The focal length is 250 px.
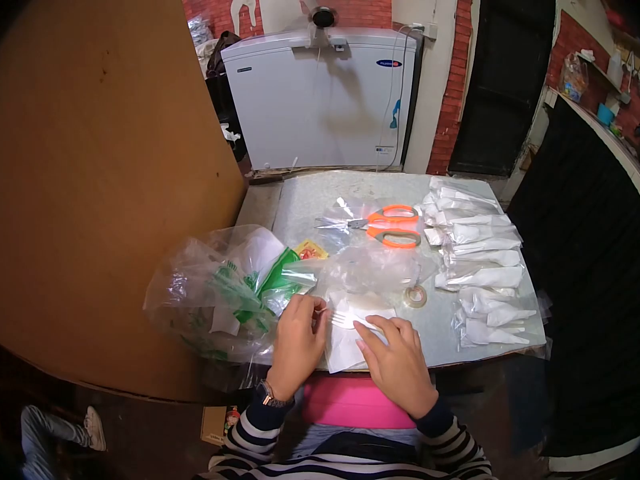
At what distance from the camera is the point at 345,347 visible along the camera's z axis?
1.103ft

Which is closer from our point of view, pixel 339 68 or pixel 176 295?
pixel 176 295

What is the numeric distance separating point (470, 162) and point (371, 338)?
3.882 feet

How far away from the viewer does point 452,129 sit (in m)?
0.903

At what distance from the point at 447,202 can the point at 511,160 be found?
1.057 m

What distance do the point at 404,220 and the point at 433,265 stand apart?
109 millimetres

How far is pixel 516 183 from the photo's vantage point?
105.4cm

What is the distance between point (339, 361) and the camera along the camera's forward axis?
0.319 metres

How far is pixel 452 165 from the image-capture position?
109.9 cm

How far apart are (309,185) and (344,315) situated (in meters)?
0.312

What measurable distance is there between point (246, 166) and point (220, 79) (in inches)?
23.84

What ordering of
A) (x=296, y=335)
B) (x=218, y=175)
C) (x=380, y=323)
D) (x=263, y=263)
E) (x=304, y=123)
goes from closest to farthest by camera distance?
1. (x=296, y=335)
2. (x=380, y=323)
3. (x=263, y=263)
4. (x=218, y=175)
5. (x=304, y=123)

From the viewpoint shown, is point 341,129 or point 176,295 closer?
point 176,295

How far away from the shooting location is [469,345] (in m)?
0.311

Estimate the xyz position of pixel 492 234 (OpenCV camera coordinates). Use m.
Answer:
(0.306, -0.010, 0.358)

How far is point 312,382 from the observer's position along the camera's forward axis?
0.410 meters

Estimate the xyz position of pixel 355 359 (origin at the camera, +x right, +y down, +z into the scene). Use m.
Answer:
(0.052, 0.172, 0.323)

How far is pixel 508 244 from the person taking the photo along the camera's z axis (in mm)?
347

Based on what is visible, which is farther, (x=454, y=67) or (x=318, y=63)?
(x=318, y=63)

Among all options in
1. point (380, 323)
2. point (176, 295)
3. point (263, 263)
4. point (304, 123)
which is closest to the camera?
point (176, 295)

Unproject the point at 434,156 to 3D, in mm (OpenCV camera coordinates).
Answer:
(551, -401, 1044)

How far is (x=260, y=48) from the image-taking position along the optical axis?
0.825 metres

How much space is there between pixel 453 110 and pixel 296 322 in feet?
3.401
